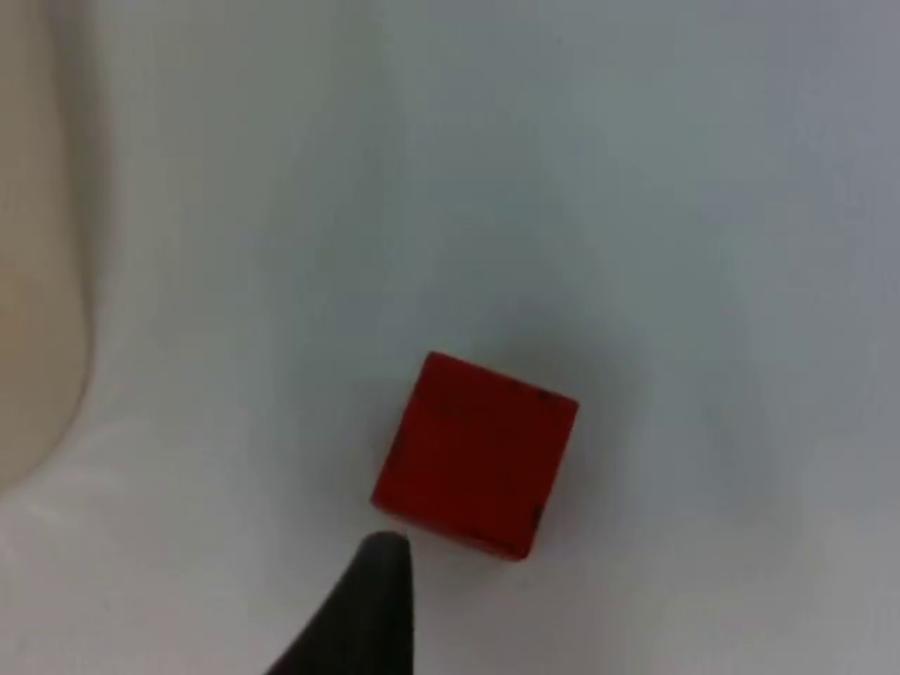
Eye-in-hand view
Is the small red cube block's width under 80 millimeters? Reply YES or NO.
YES
